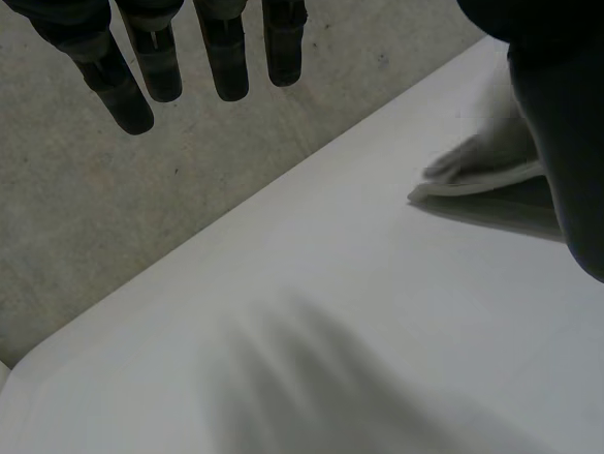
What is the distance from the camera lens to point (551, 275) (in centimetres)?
21.8

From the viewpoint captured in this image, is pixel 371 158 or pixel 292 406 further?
pixel 371 158

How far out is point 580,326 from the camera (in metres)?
0.184

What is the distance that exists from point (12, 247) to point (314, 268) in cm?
45.5

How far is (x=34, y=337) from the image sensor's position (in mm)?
578

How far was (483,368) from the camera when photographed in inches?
7.44

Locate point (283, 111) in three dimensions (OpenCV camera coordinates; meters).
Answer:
(-0.031, -0.193, 0.680)

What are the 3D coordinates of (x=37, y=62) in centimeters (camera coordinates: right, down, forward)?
(-34.7, -21.6, 52.8)

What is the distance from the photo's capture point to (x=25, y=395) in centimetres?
43.8

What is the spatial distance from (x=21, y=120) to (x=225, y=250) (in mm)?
325

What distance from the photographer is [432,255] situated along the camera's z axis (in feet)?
0.941

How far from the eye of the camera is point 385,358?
225 mm

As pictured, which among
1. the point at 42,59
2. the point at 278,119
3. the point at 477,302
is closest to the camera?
the point at 477,302

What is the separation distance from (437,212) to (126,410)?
0.294 m

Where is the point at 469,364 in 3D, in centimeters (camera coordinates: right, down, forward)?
(8.1, 6.7, 19.5)

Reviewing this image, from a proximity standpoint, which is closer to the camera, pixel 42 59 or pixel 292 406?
pixel 292 406

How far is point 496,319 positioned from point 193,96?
0.544 m

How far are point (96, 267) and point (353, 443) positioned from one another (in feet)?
1.738

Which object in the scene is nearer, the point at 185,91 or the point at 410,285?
the point at 410,285

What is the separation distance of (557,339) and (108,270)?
589 millimetres

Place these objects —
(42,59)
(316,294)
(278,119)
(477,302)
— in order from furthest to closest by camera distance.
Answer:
(278,119) > (42,59) > (316,294) > (477,302)

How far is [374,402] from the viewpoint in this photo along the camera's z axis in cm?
20.3

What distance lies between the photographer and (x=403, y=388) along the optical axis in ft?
0.661
